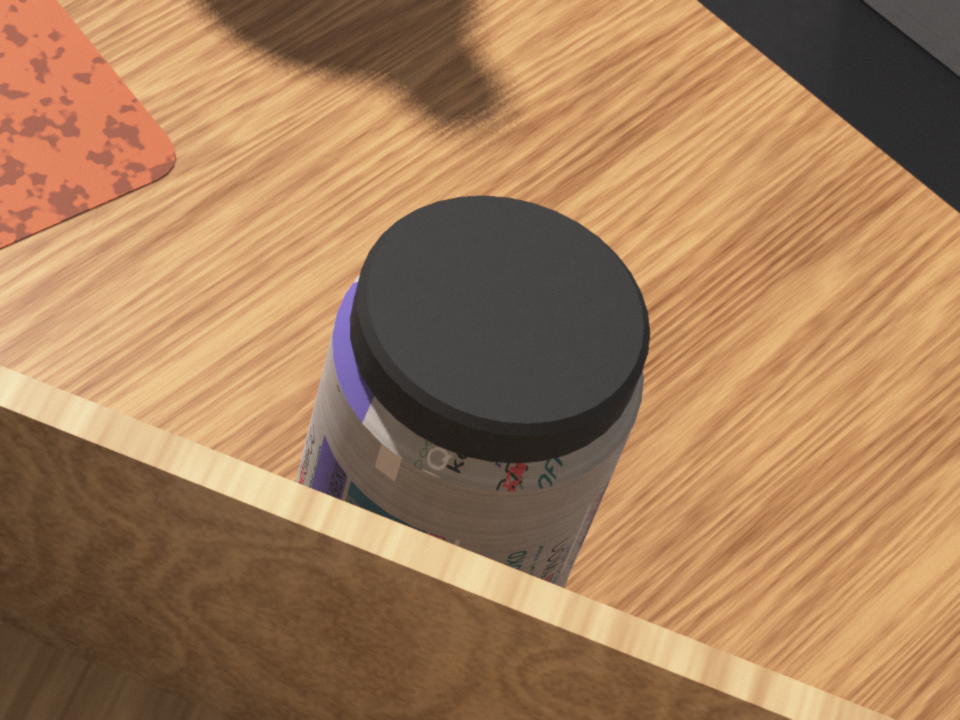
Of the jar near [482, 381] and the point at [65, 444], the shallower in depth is the point at [65, 444].
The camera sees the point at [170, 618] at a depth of 0.487 m.
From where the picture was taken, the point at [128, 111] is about 0.768 m away.
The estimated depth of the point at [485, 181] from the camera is 0.780 m.
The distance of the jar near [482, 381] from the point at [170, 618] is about 0.102 m.
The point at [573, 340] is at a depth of 0.567 m.
